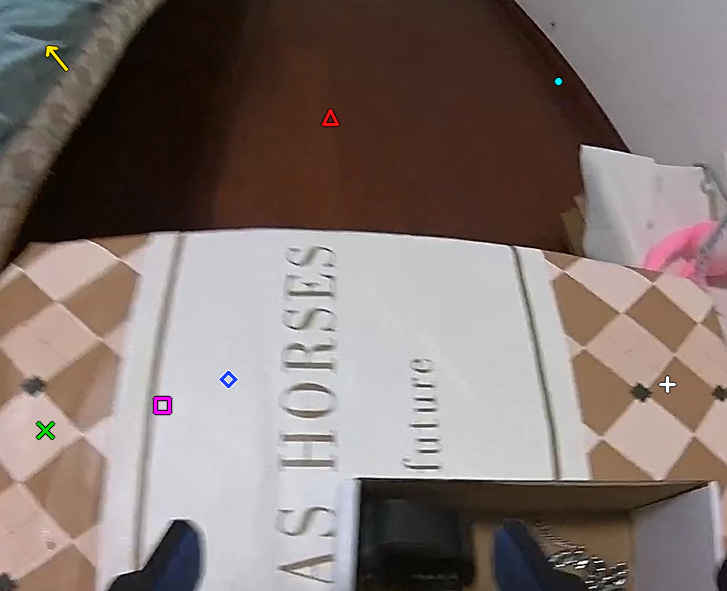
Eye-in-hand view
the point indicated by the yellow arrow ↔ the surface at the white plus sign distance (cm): 63
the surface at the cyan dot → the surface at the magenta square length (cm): 155
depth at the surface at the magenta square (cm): 24
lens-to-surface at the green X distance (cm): 22
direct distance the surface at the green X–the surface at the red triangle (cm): 102
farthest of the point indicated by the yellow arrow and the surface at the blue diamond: point indicated by the yellow arrow
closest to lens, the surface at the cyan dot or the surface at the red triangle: surface at the red triangle
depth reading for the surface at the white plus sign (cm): 28
